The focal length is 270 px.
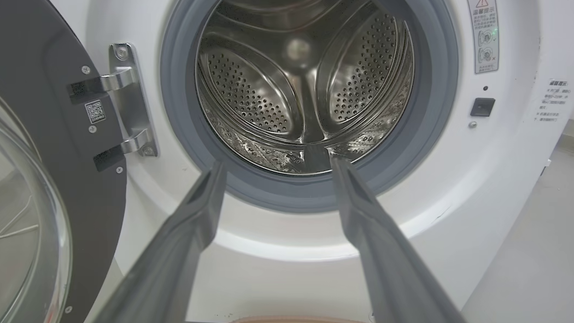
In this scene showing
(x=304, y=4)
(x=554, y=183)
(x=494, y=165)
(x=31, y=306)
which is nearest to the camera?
(x=31, y=306)

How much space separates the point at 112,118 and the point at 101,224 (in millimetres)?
118

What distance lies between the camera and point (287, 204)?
400 mm

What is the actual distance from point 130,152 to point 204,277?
257 millimetres

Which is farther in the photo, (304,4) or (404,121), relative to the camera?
(304,4)

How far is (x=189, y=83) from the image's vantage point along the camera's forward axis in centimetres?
32.5

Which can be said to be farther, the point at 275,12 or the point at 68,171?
the point at 275,12

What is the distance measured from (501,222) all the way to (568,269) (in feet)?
1.814

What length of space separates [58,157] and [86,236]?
0.092 meters

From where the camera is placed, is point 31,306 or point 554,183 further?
point 554,183

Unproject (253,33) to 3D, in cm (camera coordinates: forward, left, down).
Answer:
(61.2, 7.7, -29.7)

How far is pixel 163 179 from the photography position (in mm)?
382

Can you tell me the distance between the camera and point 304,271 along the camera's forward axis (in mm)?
447

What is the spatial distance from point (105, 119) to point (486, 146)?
441 millimetres

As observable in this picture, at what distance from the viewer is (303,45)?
24.94 inches

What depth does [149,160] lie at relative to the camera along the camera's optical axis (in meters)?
0.365

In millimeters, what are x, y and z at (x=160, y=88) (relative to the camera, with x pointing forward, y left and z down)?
(314, 150, -87)

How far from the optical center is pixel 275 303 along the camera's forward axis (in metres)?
0.498

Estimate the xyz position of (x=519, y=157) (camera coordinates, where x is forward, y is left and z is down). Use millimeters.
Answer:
(323, -282, -4)

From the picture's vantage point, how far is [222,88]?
70.0 cm

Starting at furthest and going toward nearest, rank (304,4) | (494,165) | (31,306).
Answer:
1. (304,4)
2. (494,165)
3. (31,306)

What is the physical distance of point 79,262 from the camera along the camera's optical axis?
272 mm

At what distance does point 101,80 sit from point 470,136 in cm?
42.3
